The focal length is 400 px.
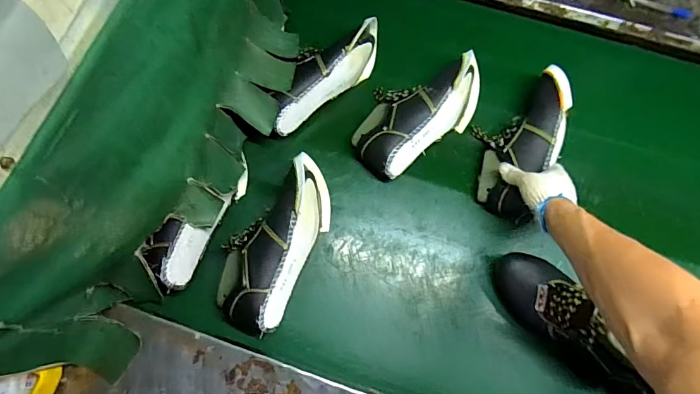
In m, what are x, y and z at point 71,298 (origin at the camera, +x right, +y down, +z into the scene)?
(-0.372, 0.136, 0.531)

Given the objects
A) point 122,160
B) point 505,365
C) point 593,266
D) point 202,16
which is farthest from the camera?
point 505,365

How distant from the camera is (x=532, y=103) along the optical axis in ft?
2.38

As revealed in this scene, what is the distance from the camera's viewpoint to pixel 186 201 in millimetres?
628

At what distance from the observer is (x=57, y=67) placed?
408mm

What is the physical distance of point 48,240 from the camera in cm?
46.2

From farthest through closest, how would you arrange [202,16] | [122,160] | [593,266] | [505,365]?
[505,365] > [202,16] > [122,160] > [593,266]

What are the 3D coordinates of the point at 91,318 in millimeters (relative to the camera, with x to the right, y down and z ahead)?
(-374, 176, 576)

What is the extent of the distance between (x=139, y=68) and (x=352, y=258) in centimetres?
43.2

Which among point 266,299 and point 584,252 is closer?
point 584,252

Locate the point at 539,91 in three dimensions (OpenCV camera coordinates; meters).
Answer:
(0.346, -0.191, 0.724)

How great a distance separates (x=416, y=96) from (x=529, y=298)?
39.4 centimetres

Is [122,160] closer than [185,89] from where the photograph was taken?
Yes

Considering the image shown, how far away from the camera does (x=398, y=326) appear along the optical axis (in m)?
0.67

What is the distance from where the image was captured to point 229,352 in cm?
60.6

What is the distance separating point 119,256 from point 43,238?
0.380 ft

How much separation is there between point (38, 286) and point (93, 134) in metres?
0.19

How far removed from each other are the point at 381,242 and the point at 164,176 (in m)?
0.37

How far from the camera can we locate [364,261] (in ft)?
2.30

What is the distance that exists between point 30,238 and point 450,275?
0.60m

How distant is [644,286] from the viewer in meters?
0.36

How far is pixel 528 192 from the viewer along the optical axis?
59.9cm

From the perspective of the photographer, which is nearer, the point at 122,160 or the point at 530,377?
the point at 122,160
